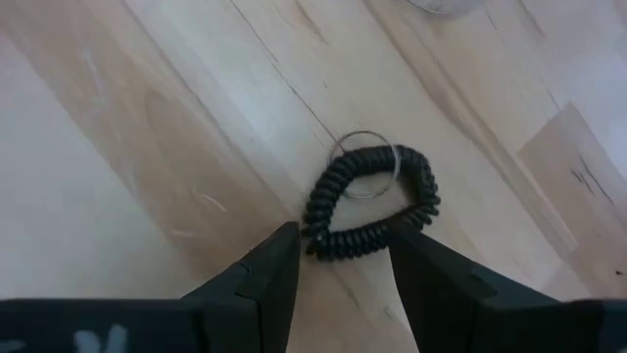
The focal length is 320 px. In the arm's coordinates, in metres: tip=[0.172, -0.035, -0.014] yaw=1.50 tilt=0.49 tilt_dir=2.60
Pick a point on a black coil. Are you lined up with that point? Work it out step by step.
Black coil: at (345, 244)
Spot straight below the gripper: (345, 232)
Gap right in the picture ~ -0.001 m
Gap up in the picture ~ -0.004 m
Picture right, in the arm's axes = (cos(yaw), sin(yaw)) = (cos(1.50), sin(1.50)) = (0.071, 0.997)
Picture up, in the arm's axes = (-sin(yaw), cos(yaw)) = (-0.997, 0.071)
Move = gap right * picture right + gap up * picture up = -0.001 * (0.071, 0.997) + (-0.004) * (-0.997, 0.071) = (0.004, -0.001) m
Goal = tip + move = (0.172, -0.035) + (0.004, -0.001) = (0.176, -0.036) m
Length of the move = sqrt(0.004**2 + (-0.001)**2) = 0.004 m
Lined up (within 0.02 m)? 0.004 < 0.02, so yes
